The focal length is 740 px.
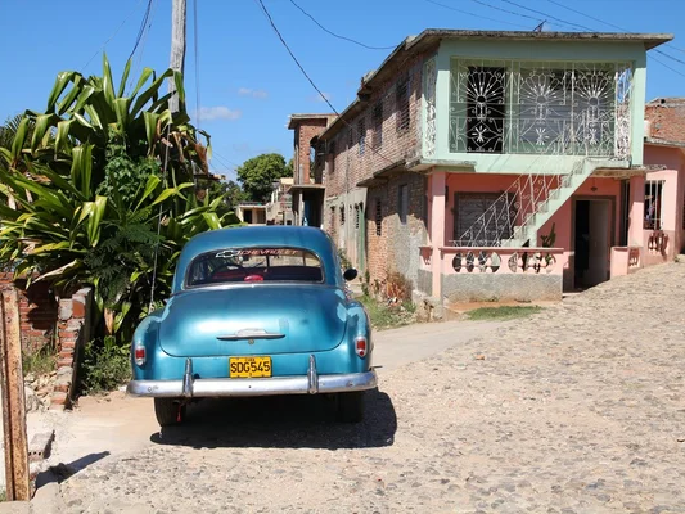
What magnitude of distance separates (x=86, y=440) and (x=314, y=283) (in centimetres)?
229

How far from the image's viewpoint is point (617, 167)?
1550cm

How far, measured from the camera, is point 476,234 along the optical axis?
16305 mm

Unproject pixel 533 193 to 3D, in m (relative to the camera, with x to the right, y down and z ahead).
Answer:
(4.21, -1.40, 16.29)

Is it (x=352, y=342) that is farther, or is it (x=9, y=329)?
(x=352, y=342)

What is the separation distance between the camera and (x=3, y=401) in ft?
14.5

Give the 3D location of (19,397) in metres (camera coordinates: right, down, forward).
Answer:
(-1.95, 0.85, 4.48)

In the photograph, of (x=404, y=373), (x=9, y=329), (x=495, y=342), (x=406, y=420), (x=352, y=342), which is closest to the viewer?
(x=9, y=329)

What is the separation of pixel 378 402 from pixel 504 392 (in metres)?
1.37

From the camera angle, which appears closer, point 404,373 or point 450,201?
point 404,373

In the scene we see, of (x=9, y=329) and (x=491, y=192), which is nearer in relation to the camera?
(x=9, y=329)

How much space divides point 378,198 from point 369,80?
3390mm

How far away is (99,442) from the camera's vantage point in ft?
19.4

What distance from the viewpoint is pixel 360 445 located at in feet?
19.3

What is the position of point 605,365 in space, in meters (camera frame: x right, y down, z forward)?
(3.10, 1.28, 8.72)

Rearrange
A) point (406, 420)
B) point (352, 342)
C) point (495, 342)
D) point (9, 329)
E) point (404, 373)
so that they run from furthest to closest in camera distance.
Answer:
point (495, 342) > point (404, 373) > point (406, 420) > point (352, 342) > point (9, 329)

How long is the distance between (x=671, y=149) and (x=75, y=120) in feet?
49.0

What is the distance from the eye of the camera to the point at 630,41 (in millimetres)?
15265

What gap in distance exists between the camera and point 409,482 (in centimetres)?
506

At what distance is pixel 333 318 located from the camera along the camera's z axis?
5734 millimetres

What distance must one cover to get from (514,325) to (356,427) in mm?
5973

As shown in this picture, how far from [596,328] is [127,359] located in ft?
22.7

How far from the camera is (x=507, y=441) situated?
19.9ft
